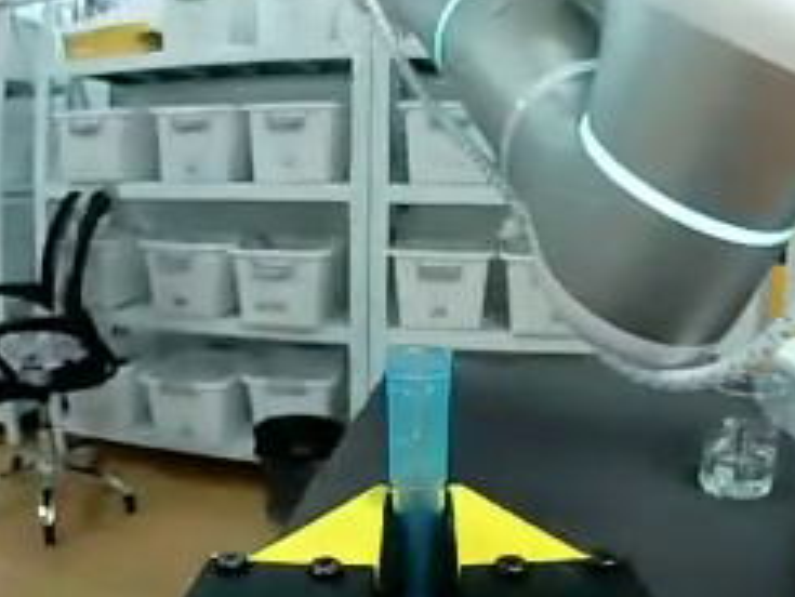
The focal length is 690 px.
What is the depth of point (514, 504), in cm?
45.0
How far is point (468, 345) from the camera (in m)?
1.960
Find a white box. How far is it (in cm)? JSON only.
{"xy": [296, 137], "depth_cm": 197.2}
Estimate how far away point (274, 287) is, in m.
1.952
